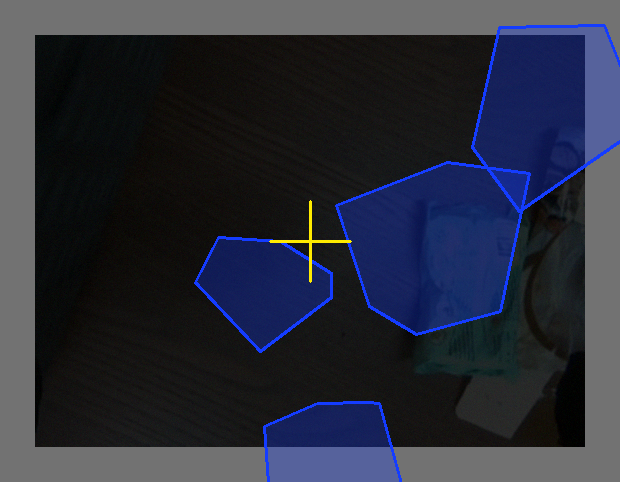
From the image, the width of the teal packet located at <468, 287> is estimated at 7.0 centimetres.
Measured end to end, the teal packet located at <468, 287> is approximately 11.7 centimetres.
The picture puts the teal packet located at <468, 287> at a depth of 38.9 centimetres.
